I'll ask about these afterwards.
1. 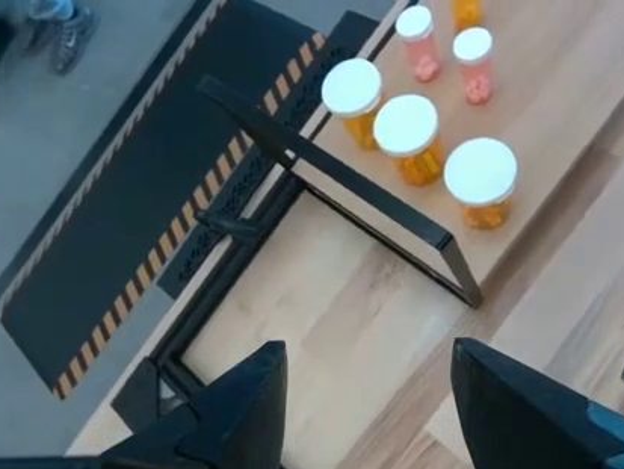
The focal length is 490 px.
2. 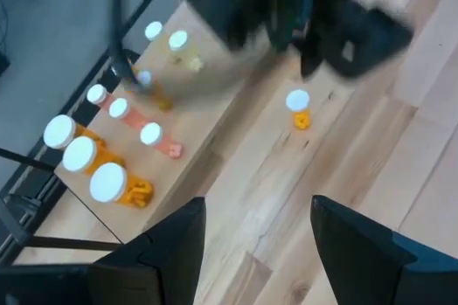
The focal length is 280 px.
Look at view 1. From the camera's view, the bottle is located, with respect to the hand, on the right.
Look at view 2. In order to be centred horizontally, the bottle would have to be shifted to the right.
